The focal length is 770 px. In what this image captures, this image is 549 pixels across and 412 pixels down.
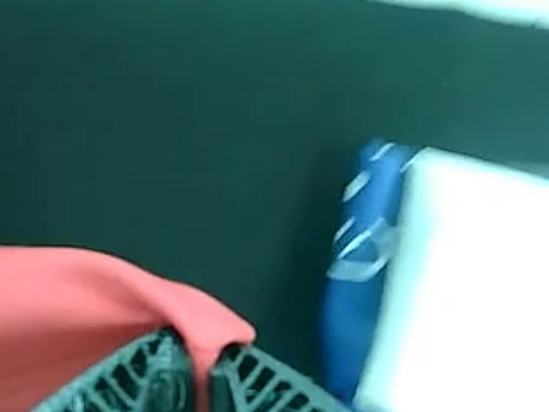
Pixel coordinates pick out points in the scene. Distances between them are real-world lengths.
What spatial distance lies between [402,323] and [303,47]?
0.173 meters

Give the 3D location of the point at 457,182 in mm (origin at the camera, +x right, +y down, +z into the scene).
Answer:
(72, -9, 306)

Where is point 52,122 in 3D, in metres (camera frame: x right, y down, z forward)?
(-0.106, -0.040, 0.367)

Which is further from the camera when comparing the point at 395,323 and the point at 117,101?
the point at 117,101

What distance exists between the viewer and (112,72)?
379mm

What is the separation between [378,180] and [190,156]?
0.094 m

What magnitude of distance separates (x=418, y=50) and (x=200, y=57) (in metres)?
0.111

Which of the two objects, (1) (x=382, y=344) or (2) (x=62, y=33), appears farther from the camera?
(2) (x=62, y=33)

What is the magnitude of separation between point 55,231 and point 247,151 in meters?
0.097

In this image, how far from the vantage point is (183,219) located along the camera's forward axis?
13.94 inches

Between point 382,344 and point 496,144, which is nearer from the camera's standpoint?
point 382,344

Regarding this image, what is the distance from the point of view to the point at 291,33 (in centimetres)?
39.7

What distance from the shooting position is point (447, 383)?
0.265 m

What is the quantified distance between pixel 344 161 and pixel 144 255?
0.105m

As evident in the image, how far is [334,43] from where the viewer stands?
397mm

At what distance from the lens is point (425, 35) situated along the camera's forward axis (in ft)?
1.323

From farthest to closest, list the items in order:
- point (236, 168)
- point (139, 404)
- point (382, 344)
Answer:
point (236, 168) > point (382, 344) > point (139, 404)

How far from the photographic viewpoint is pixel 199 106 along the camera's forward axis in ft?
1.236

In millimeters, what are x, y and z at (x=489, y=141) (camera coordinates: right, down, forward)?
(105, -32, 382)

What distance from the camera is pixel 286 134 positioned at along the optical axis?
1.231 feet

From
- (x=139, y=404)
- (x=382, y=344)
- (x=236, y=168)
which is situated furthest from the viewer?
(x=236, y=168)

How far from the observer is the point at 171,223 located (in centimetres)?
35.3

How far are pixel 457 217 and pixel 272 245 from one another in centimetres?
9.1
